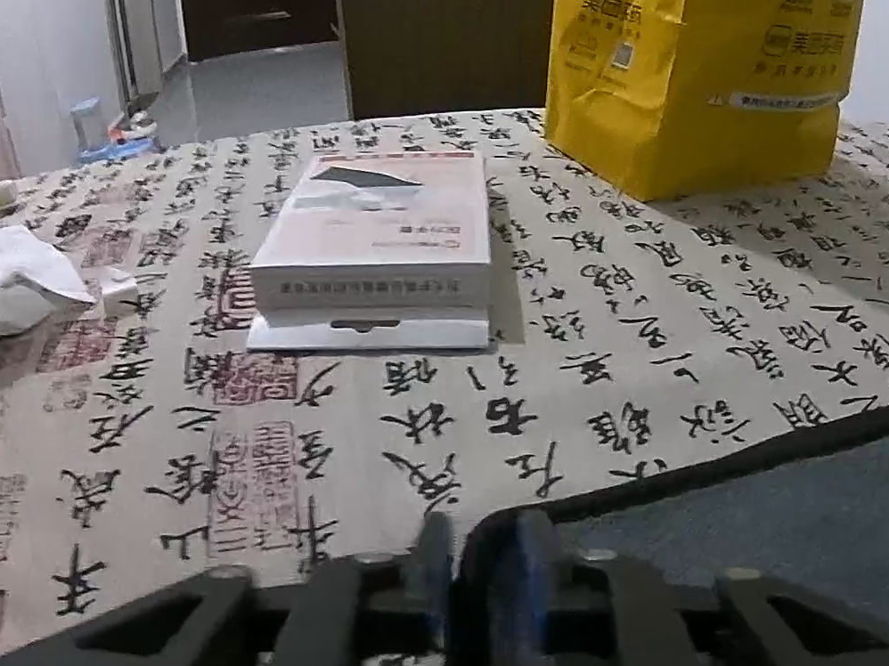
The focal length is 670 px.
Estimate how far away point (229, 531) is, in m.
0.178
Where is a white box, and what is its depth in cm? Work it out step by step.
Pixel: (372, 231)
Opposite edges: (265, 239), (488, 235)
Size in the image = √((488 - 265)² + (239 - 235)²) = 223 px
Real size ≈ 9.4 cm
Depth = focal length · real size / size in the image = 670 · 9.4 / 223 = 28.2 cm
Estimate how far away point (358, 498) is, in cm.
19.0
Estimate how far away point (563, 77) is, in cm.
37.9
